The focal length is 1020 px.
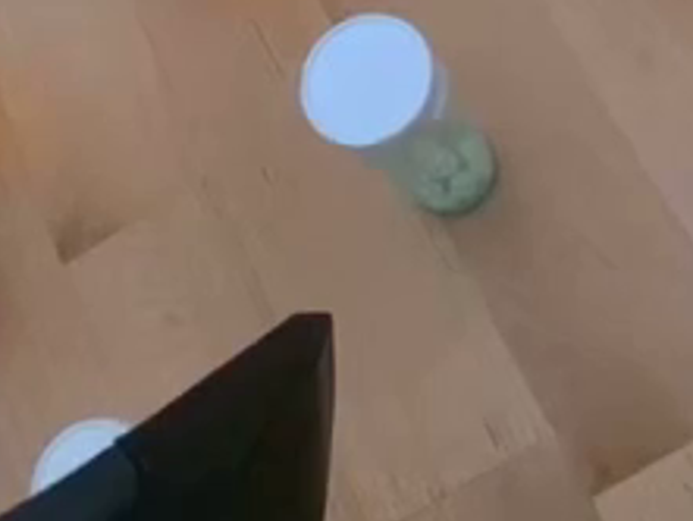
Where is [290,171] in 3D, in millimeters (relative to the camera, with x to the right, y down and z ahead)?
(-14, -23, 258)

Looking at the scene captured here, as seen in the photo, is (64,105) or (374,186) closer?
(374,186)

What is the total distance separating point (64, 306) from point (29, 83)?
67mm

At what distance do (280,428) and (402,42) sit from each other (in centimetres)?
11.6

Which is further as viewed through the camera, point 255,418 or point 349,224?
point 349,224

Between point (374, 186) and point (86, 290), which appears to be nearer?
point (374, 186)

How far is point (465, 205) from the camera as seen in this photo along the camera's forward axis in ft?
0.772

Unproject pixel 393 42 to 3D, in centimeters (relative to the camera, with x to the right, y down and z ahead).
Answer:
(0.9, -4.0, 18.5)

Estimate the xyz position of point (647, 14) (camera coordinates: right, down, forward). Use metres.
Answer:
(0.072, -0.058, 0.232)

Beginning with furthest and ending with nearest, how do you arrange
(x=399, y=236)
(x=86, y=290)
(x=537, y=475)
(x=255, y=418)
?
1. (x=86, y=290)
2. (x=399, y=236)
3. (x=537, y=475)
4. (x=255, y=418)

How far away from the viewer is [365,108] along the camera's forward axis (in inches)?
7.31

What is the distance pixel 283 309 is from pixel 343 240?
2.2 centimetres

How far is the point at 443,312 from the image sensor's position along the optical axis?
237 millimetres

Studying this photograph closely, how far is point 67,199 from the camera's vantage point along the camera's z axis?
0.921ft

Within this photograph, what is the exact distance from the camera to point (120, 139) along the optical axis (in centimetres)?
27.8

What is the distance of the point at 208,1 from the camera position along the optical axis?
277mm

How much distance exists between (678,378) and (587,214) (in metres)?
0.041

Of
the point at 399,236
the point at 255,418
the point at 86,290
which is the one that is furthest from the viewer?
the point at 86,290

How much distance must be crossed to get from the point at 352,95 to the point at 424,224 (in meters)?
0.063

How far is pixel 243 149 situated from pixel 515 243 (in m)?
0.077

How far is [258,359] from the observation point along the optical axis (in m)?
0.092

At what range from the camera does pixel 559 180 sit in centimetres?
23.3

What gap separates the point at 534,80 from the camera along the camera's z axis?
0.239 m
